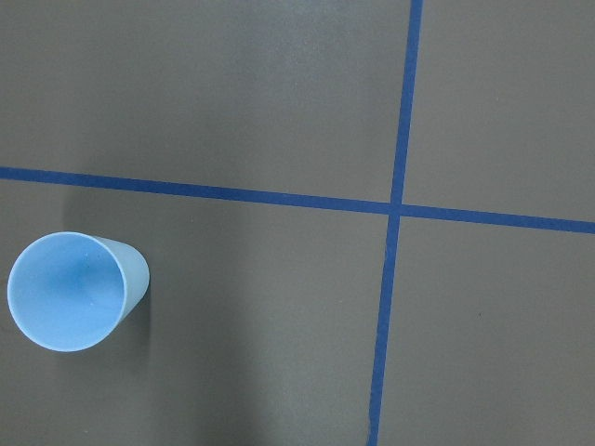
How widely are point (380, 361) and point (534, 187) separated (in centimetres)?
20.0

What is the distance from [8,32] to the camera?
34.8 centimetres

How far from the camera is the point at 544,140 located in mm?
368

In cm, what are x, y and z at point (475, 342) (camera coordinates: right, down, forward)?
(15.4, 10.5, 37.1)

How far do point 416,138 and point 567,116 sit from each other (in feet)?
0.44

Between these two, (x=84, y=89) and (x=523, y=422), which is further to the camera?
(x=523, y=422)

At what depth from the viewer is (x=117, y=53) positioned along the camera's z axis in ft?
1.15

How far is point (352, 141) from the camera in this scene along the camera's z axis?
362 millimetres

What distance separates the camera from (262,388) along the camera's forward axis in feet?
1.20

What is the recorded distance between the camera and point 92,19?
350 millimetres

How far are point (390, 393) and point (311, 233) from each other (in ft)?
0.51

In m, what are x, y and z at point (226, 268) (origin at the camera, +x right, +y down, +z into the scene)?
(-0.060, 0.039, 0.361)

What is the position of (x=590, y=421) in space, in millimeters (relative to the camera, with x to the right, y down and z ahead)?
(260, 178, 378)

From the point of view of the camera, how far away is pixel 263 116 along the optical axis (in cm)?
35.8

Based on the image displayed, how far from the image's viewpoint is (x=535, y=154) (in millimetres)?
368

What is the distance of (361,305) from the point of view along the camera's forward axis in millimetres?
366

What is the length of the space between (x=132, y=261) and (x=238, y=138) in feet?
0.42

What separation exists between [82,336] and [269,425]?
170mm

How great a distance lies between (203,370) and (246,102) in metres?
0.23
